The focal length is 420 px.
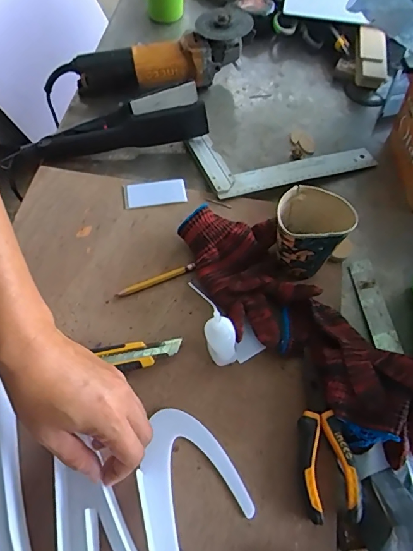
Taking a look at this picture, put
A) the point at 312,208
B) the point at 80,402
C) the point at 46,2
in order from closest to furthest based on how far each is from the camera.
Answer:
the point at 80,402 → the point at 312,208 → the point at 46,2

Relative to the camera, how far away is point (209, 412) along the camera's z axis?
43.7 cm

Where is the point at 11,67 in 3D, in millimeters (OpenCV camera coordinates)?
(-784, -835, 1699)

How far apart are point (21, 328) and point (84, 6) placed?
5.867ft

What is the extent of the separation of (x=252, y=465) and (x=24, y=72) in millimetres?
1822

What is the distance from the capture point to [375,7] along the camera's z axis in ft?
1.985

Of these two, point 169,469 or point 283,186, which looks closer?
point 169,469

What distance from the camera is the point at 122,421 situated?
33.5 cm

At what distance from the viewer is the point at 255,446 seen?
16.56 inches

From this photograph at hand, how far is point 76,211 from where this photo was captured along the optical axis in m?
0.547

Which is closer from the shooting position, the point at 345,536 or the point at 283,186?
the point at 345,536

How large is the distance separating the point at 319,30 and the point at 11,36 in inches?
56.02

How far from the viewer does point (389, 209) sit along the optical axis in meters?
0.603

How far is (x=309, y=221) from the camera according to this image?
479 millimetres

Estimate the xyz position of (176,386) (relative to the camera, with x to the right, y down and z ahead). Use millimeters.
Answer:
(-32, 117, 447)

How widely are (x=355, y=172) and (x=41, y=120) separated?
1.509m

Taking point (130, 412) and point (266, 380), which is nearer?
point (130, 412)

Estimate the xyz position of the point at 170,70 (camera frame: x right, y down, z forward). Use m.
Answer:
(-0.056, -0.322, 0.665)

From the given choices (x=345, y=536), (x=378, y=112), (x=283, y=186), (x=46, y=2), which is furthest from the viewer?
(x=46, y=2)

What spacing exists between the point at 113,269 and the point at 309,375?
0.257 metres

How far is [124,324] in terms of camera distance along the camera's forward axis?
48.0 cm

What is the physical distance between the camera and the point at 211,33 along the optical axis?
0.629 metres

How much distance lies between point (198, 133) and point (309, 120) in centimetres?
19.2
